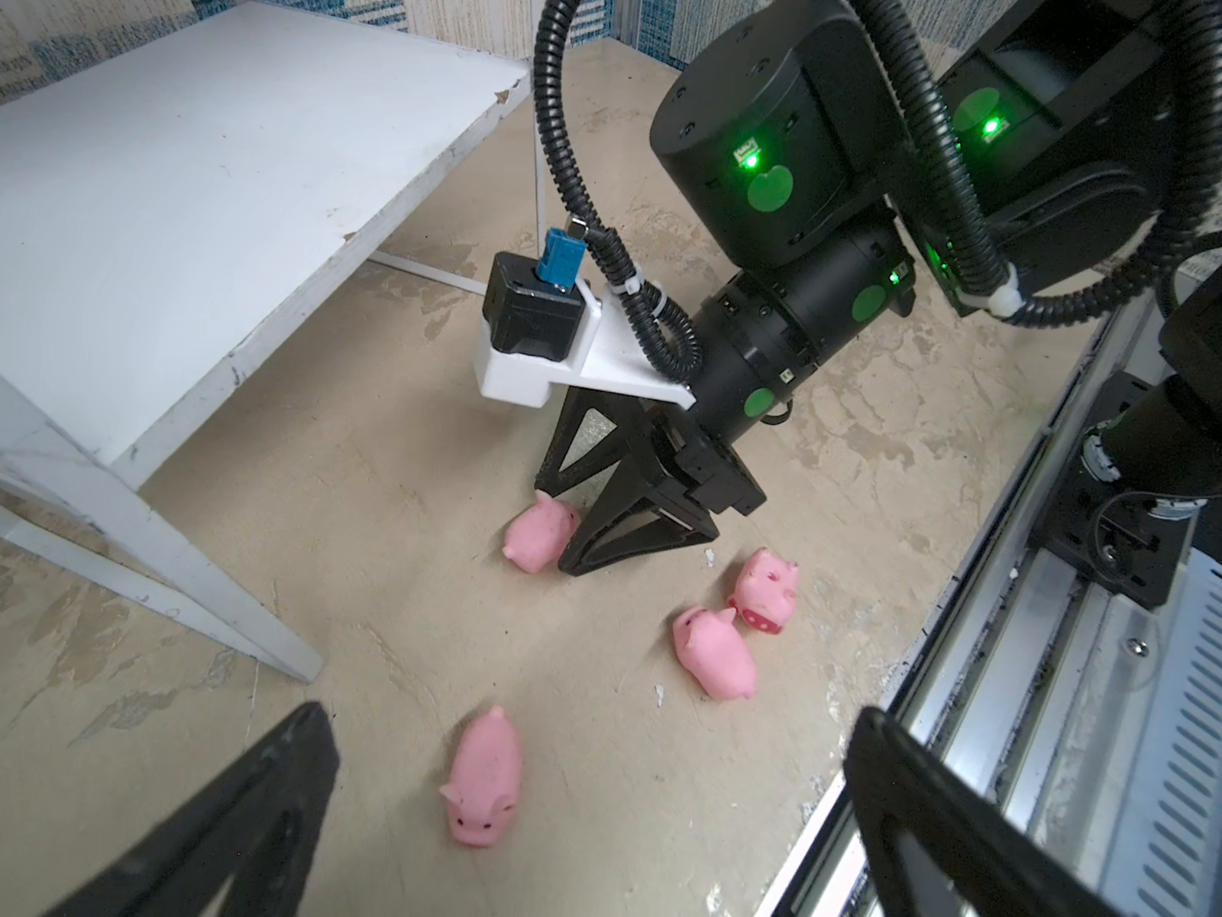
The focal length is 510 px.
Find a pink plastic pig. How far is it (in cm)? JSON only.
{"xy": [480, 794], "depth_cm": 21.5}
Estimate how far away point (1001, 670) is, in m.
0.287
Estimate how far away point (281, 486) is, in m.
0.319
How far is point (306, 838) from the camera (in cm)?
8.1
